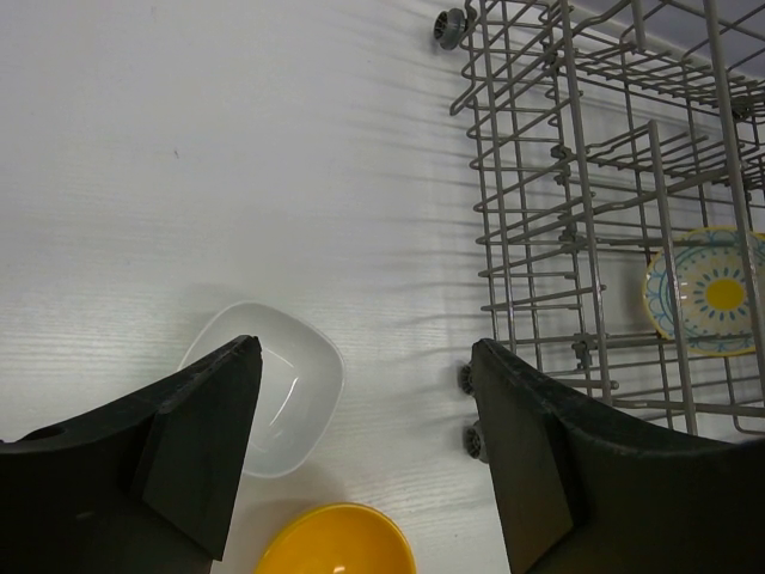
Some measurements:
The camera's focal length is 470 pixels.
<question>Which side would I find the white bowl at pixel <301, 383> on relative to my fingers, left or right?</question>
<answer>It's left for the white bowl at pixel <301, 383>.</answer>
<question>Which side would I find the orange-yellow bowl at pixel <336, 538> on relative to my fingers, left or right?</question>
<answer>It's left for the orange-yellow bowl at pixel <336, 538>.</answer>
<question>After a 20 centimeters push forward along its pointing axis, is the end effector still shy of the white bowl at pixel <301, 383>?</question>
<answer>No</answer>
